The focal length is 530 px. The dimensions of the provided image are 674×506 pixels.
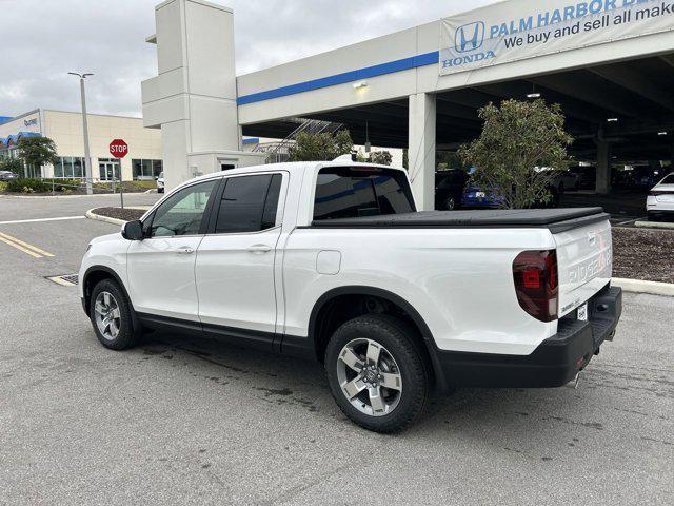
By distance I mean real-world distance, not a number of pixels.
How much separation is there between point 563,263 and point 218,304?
2.63 metres

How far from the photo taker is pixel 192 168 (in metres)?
20.1

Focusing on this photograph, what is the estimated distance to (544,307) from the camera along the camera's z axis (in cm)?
291

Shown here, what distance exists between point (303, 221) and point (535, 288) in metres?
1.70

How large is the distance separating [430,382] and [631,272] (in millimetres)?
6741

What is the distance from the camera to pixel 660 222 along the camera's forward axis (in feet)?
48.7

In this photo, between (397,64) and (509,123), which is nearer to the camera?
(509,123)

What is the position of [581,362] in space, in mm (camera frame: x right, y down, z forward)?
(1436, 639, 3137)

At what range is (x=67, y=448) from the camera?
3.38 m

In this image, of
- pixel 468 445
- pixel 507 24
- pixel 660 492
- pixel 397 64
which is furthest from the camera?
pixel 397 64

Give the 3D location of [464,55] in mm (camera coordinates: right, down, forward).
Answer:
(3409, -5261, 14250)

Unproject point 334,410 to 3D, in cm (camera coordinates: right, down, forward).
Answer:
(-2, 116, 393)

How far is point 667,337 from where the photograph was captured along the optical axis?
18.1 feet

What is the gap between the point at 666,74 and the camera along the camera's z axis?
18.1 m

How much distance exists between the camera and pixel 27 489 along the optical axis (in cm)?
293

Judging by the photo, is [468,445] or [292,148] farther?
[292,148]

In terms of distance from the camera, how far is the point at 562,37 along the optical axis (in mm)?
12445

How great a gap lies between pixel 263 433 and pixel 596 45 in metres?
12.1

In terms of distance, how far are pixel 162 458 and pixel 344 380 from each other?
1.25 metres

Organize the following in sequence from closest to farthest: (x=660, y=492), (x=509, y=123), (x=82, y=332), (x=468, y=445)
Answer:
(x=660, y=492), (x=468, y=445), (x=82, y=332), (x=509, y=123)

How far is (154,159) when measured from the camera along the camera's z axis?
6134cm

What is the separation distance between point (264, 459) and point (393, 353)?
1013 millimetres

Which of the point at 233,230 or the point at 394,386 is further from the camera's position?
the point at 233,230
